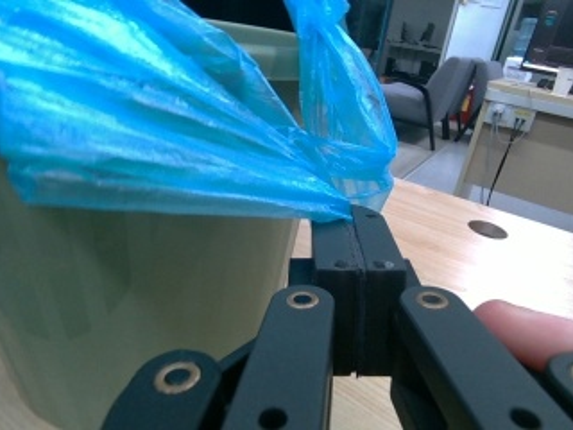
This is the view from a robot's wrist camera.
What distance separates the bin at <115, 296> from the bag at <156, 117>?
9.2 centimetres
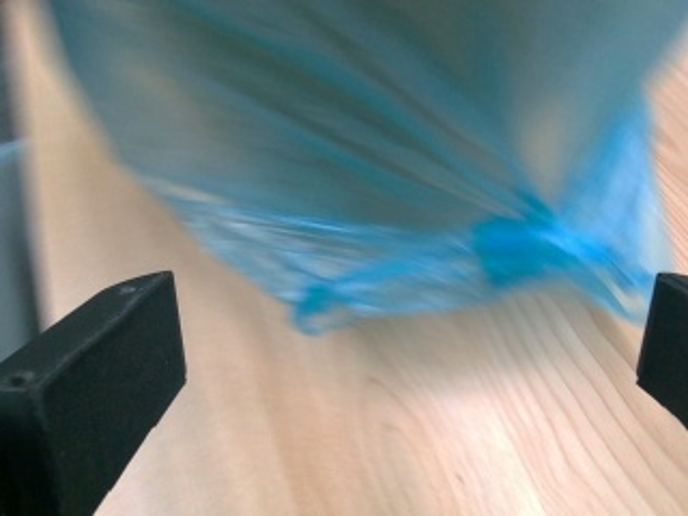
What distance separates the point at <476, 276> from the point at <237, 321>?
11.8 centimetres
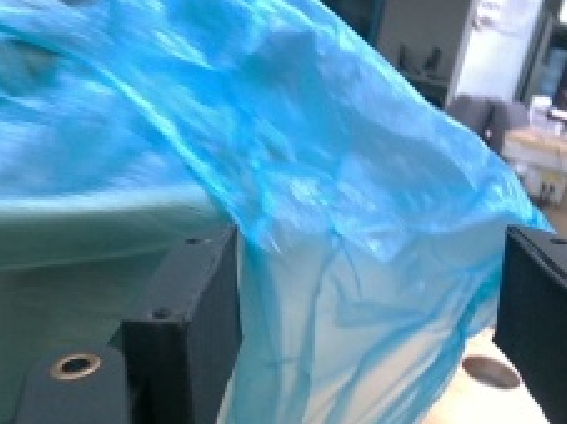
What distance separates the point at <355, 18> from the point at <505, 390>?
159.5 centimetres
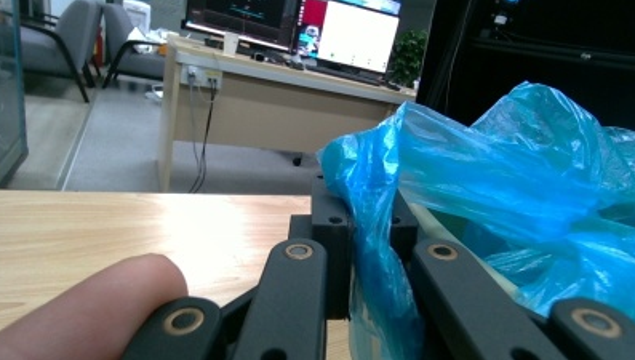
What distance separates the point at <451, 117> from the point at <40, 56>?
277.8 centimetres
